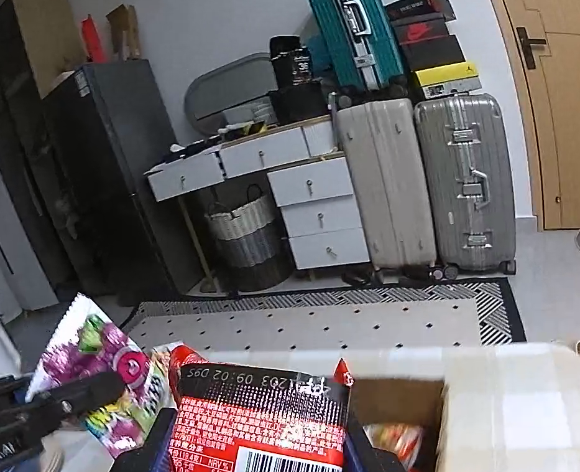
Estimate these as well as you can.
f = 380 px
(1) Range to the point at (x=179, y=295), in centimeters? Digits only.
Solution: 235.6
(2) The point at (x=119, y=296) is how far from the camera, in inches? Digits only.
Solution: 103.1
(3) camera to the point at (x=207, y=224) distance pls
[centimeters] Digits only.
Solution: 218.5
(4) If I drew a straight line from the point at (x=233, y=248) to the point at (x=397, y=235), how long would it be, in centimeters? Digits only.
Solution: 90.5
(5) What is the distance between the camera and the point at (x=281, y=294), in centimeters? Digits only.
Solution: 209.4
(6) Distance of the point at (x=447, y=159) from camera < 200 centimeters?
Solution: Yes.
